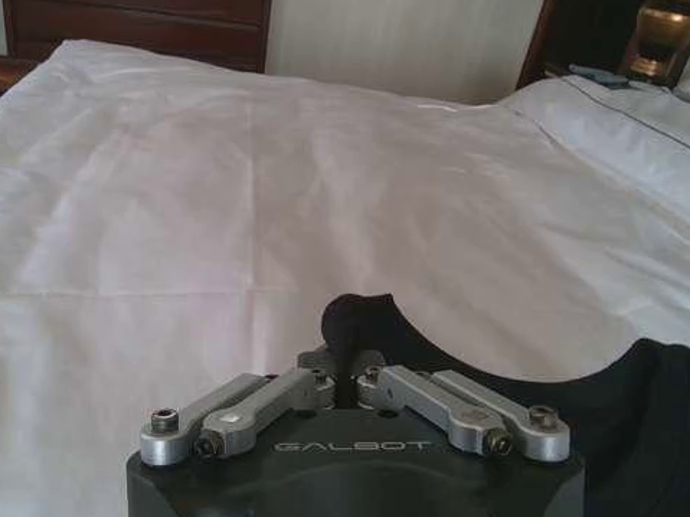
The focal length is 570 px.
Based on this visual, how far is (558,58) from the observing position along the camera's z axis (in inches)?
125.23

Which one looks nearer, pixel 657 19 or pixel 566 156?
pixel 566 156

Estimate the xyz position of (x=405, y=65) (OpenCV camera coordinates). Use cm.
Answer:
(34.3, -110.6, 322.7)

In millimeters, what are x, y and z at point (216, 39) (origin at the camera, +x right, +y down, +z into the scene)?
(-585, -1000, 2506)

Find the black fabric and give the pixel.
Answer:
(347, 316)

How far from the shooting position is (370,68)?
125.91 inches

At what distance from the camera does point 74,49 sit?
110.9 centimetres

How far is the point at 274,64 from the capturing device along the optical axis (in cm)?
308.0

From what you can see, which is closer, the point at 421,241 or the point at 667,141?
the point at 421,241

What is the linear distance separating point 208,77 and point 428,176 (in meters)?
0.51

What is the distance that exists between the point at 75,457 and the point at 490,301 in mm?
401

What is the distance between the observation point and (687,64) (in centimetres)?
223.2

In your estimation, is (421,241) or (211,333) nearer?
(211,333)

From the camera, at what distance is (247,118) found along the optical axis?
902mm

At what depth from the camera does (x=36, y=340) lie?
41.5 centimetres

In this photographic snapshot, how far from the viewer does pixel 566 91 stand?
1.31 meters

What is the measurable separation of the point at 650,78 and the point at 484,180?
1.59 m

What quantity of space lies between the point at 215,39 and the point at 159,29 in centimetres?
25.1
